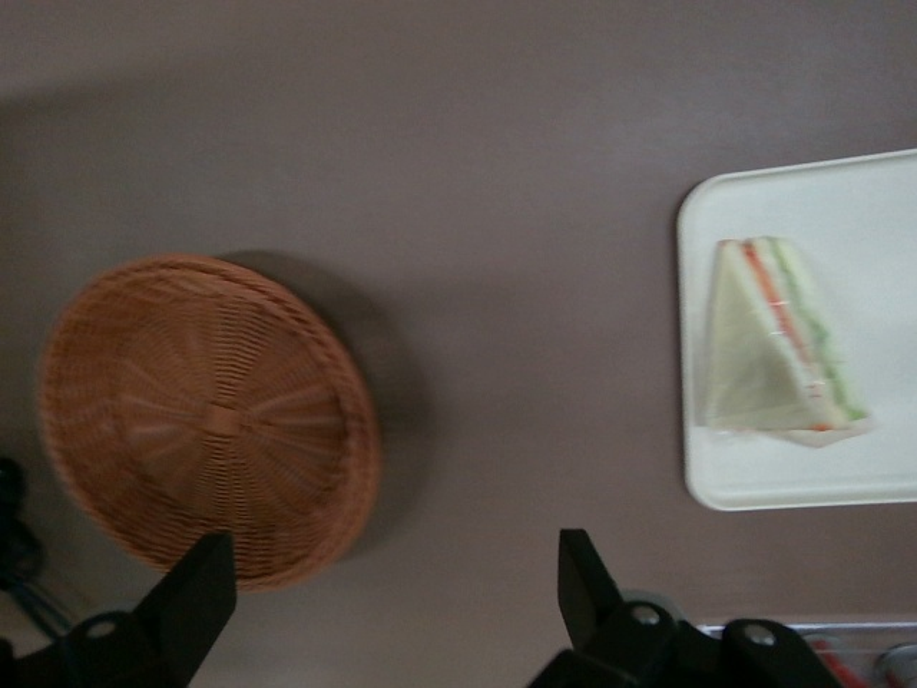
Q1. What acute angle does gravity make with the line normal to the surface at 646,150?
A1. 0 degrees.

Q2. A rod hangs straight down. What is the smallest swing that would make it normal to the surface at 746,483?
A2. 1 degree.

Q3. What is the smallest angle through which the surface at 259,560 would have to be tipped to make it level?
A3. 50 degrees.

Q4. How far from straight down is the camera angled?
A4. 16 degrees.

